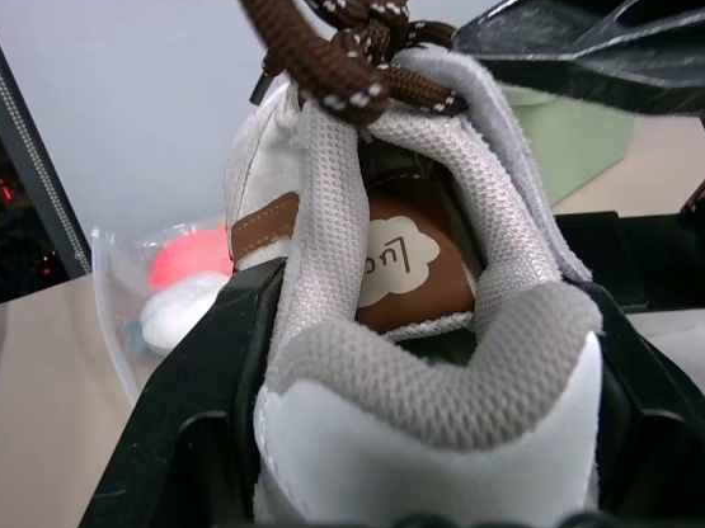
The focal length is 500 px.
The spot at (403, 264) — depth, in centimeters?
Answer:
8.2 centimeters
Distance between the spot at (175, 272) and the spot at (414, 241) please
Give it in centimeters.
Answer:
38.8 centimeters
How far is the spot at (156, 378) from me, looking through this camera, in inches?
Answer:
2.6 inches
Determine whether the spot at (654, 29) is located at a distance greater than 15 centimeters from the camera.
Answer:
no
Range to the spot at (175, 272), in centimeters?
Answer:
43.5 centimeters
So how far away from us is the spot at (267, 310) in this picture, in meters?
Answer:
0.075 meters
